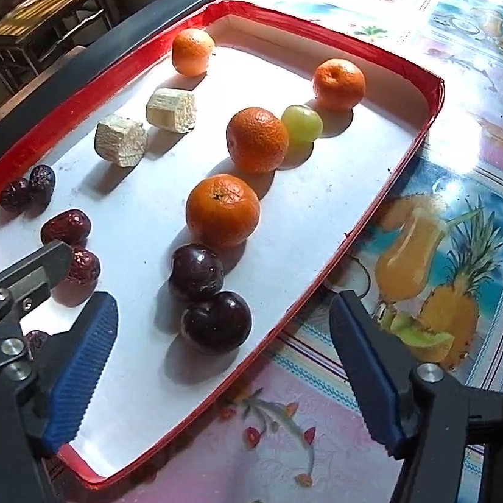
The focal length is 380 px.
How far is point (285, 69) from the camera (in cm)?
26.9
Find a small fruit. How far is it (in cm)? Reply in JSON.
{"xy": [257, 140], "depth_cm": 19.7}
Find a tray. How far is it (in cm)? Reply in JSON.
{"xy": [156, 385], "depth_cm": 16.3}
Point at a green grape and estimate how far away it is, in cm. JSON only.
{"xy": [298, 119], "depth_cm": 21.3}
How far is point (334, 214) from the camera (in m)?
0.199
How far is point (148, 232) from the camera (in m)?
0.210
